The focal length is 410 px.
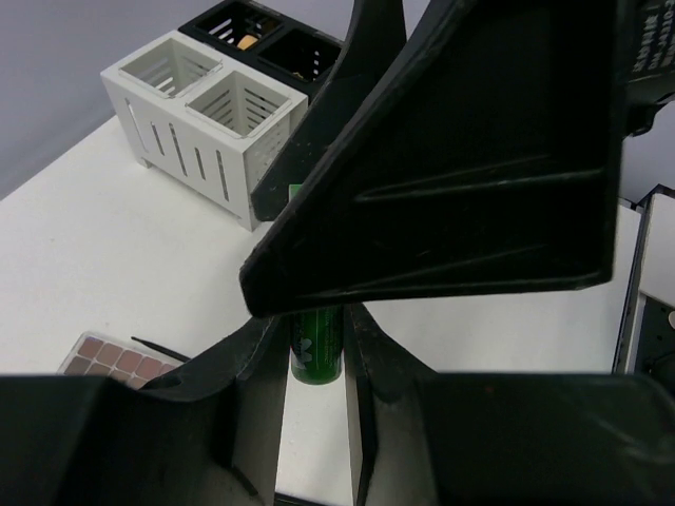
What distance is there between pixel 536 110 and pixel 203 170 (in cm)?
41.2

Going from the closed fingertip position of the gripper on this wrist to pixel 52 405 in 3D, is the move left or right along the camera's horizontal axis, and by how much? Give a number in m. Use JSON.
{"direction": "left", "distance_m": 0.017}

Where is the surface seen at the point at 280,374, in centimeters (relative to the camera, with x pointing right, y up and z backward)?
(-1.5, -3.3, -12.0)

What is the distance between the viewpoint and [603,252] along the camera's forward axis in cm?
8.2

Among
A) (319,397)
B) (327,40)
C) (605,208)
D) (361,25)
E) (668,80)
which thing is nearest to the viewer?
(605,208)

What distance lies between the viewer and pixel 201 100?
422 millimetres

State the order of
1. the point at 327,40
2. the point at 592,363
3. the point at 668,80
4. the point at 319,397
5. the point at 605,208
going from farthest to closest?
1. the point at 327,40
2. the point at 592,363
3. the point at 319,397
4. the point at 668,80
5. the point at 605,208

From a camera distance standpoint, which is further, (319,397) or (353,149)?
(319,397)

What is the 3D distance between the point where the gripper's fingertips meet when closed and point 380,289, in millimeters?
60

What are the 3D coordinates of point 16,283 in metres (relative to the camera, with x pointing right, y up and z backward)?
(-0.335, -0.024, -0.433)

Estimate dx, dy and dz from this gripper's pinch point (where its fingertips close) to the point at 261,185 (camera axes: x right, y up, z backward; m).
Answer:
(-0.024, 0.048, -0.023)

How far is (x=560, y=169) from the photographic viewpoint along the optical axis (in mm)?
80

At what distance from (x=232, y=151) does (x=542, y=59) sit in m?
0.346

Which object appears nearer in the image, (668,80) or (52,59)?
(668,80)

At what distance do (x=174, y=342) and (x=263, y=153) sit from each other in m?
0.212

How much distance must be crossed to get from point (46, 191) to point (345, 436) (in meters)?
0.452

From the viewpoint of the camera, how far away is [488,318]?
45.9 centimetres

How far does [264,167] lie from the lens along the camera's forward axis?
0.440m

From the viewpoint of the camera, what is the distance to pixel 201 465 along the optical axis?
5.7cm

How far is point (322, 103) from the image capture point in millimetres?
163

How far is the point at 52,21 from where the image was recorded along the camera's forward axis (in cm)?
47.4

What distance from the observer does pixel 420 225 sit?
8.8 centimetres

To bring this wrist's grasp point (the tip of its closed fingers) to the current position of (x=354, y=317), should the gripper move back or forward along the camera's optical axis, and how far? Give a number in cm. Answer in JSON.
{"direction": "back", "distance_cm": 2.9}

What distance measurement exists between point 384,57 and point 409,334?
32.7cm

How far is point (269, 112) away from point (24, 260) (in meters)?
0.314

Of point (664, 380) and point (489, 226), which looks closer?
point (489, 226)

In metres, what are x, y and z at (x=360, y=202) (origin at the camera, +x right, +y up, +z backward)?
(0.006, 0.012, -0.087)
